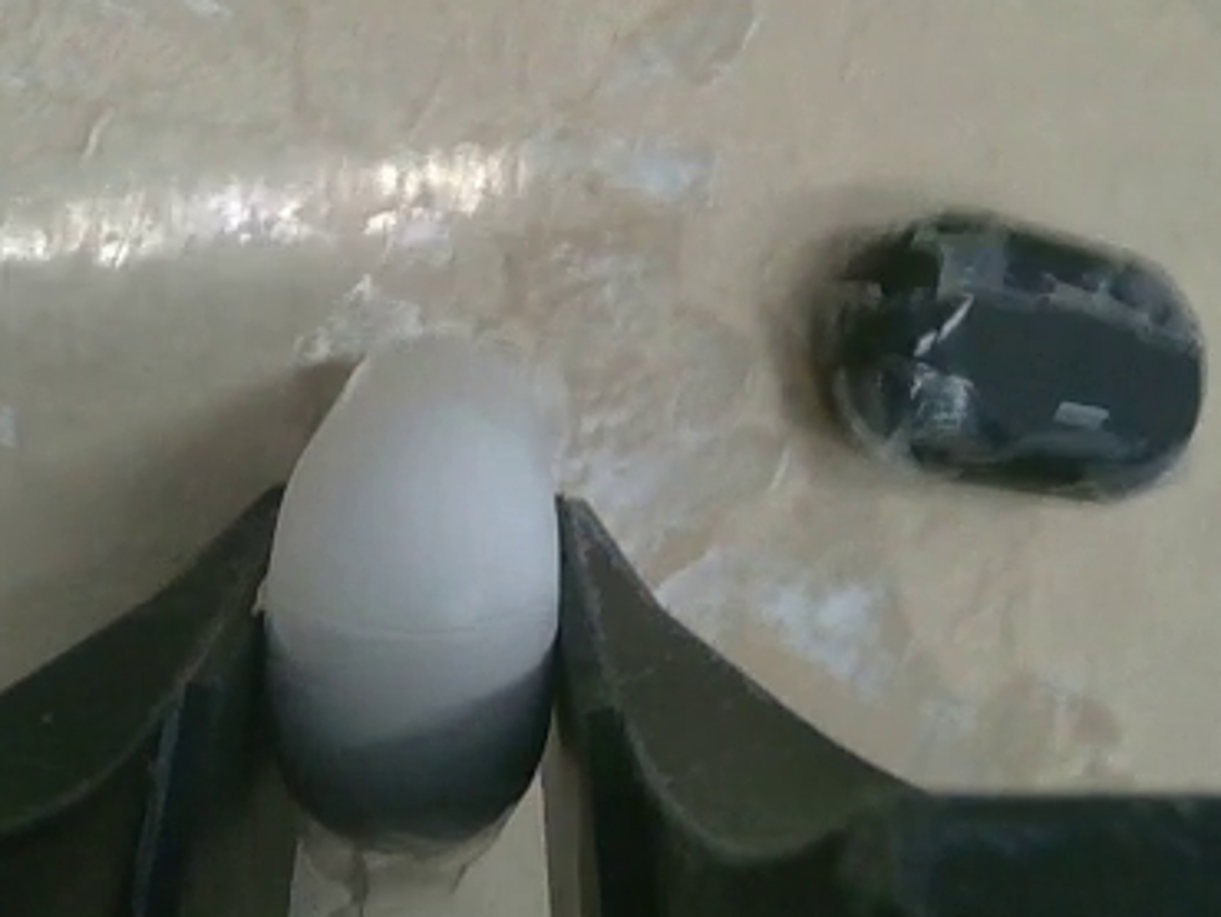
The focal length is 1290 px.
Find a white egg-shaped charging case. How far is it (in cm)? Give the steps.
Position in the image: (420, 512)
Edges: (266, 582), (556, 599)
Apparent size = √((556 - 266)² + (599 - 582)²) = 290 px
Real size ≈ 2.4 cm
Depth = focal length · real size / apparent size = 1290 · 2.4 / 290 = 10.7 cm
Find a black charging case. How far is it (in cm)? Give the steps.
Position in the image: (1021, 351)
Edges: (970, 481), (1047, 232)
Apparent size = √((1047 - 970)² + (481 - 232)²) = 261 px
Real size ≈ 3.7 cm
Depth = focal length · real size / apparent size = 1290 · 3.7 / 261 = 18.3 cm
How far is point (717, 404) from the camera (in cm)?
18.2
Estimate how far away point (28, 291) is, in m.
0.14
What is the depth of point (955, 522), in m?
0.20
